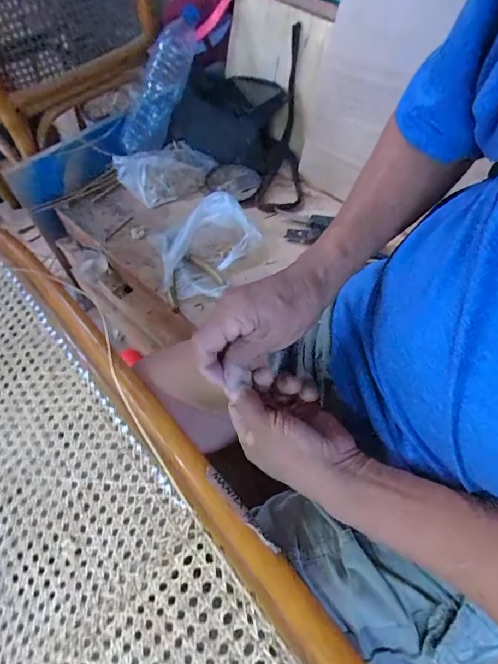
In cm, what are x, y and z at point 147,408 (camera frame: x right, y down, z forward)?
(-10.3, 7.7, 39.4)

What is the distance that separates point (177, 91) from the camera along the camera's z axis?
31.57 inches

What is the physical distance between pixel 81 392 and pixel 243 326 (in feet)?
0.750

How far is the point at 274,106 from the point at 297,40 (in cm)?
12.0

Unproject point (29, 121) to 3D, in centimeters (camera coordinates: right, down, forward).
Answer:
(-45.9, -44.1, 81.7)

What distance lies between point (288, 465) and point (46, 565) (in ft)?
0.823

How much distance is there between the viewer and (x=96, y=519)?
362mm

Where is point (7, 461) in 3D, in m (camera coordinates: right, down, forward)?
(-0.255, 0.136, 0.412)

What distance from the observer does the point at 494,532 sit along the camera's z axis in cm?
25.1

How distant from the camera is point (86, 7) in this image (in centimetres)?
86.7

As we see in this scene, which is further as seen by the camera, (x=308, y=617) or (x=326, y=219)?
(x=326, y=219)

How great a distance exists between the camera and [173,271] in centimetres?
60.5

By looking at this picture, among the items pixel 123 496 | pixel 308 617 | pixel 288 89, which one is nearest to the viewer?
pixel 308 617

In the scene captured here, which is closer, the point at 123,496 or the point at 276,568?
the point at 276,568

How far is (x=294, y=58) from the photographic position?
2.415 feet

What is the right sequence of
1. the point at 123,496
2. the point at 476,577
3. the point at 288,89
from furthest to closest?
the point at 288,89
the point at 123,496
the point at 476,577

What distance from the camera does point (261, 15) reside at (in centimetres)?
74.3

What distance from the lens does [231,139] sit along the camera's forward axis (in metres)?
0.741

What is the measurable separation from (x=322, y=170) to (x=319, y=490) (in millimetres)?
621

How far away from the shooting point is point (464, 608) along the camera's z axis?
11.04 inches

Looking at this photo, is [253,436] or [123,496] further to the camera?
[123,496]

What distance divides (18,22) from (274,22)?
0.484 metres

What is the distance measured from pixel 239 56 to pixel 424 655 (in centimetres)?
93.6
